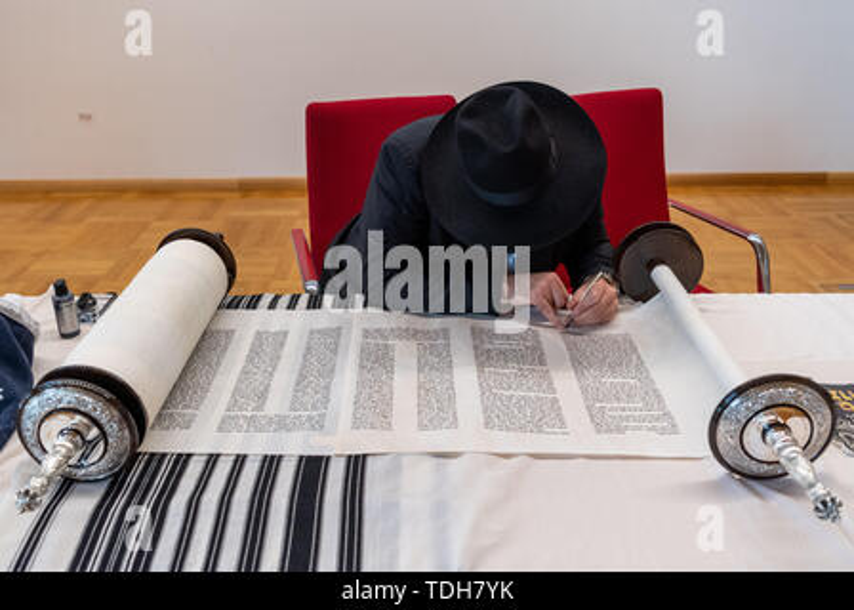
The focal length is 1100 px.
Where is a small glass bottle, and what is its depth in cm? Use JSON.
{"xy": [65, 309], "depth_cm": 193.0}
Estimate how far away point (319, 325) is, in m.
1.999
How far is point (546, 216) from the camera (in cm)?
184.7
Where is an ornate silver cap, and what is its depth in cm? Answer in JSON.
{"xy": [73, 435], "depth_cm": 152.7}
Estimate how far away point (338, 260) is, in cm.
242.5
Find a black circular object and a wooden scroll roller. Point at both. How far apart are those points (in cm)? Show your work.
Black circular object: at (765, 403), depth ≈ 152.5 cm
Wooden scroll roller: at (746, 403), depth ≈ 152.8 cm
Difference in the image plane ≈ 2.6 cm
Depth difference = 152.8 - 152.5 = 0.3 cm
Distance = √(difference in the image plane² + depth difference²) = √(2.6² + 0.3²) = 2.6 cm
